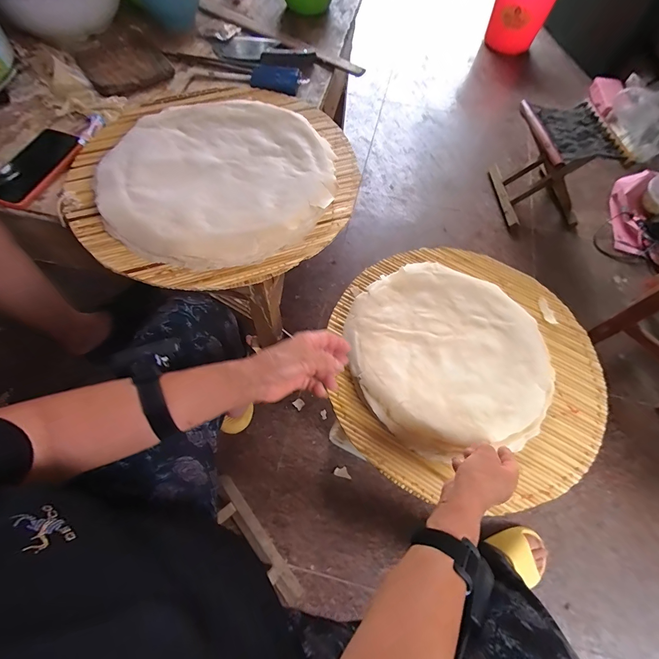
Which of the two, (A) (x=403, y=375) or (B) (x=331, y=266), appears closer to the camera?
(A) (x=403, y=375)

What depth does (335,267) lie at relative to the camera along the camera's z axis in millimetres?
1174

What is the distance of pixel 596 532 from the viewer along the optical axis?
0.784m

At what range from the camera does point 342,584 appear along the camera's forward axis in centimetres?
71.6

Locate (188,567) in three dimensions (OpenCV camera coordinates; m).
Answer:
(-0.112, 0.190, 0.270)

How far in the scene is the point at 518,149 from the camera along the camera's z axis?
137.7 centimetres

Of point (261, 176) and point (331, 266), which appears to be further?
point (331, 266)

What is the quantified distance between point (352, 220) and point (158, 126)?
0.741 m

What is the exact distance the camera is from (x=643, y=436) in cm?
90.3

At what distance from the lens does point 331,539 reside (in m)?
0.765

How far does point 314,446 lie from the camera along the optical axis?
33.42 inches

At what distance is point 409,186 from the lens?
133.1cm

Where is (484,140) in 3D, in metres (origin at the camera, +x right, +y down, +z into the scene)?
(0.653, -0.795, 1.425)

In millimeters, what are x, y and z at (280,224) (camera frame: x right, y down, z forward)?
(-69, -149, 480)

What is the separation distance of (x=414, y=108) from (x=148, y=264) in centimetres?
164.4

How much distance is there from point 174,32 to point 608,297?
1.439 m

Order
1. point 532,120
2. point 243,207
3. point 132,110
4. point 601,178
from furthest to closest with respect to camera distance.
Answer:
point 601,178 → point 532,120 → point 132,110 → point 243,207

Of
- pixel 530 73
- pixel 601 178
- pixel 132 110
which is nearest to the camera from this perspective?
pixel 132 110

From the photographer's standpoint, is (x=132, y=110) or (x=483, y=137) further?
(x=483, y=137)

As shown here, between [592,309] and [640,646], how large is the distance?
2.797 feet

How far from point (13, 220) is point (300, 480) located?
76.2cm

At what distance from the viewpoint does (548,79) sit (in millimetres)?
1836

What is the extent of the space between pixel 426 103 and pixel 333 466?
171.0 centimetres
